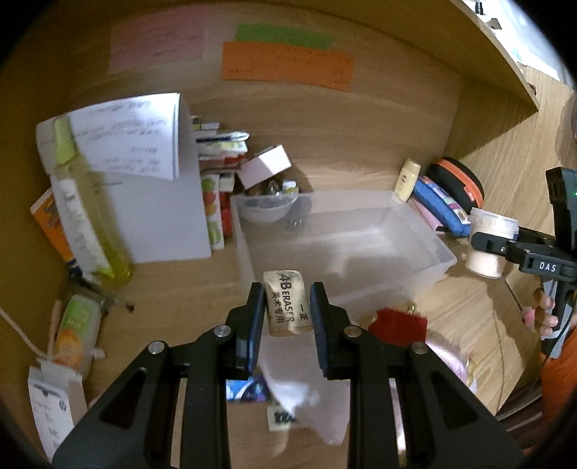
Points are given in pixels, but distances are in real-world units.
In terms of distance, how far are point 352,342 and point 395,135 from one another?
44.2 cm

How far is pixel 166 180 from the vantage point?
201 millimetres

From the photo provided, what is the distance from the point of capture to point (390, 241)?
0.346 meters

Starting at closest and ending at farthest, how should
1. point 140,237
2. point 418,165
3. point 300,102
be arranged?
point 140,237
point 300,102
point 418,165

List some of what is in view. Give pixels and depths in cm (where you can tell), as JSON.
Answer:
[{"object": "clear plastic bin", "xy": [415, 231]}, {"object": "white mask", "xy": [303, 379], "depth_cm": 13.9}, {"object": "yellow spray bottle", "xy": [87, 217]}]

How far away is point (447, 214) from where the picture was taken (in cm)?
34.9

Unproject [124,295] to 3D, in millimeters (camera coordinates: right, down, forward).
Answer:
(-204, 78, 214)

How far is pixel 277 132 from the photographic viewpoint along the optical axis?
0.330 meters

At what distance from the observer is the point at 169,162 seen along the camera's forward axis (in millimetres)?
146

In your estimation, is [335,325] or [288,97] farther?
[288,97]

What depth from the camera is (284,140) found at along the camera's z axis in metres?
0.342

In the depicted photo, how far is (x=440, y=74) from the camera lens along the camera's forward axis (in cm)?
29.6

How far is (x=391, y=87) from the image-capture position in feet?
1.024

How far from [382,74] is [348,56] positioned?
0.075 meters

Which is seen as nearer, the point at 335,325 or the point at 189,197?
the point at 335,325

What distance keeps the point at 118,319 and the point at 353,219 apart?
14.28 inches

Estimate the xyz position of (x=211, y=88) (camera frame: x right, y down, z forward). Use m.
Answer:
(-0.109, -0.206, 0.254)

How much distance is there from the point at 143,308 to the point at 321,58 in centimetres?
42.2
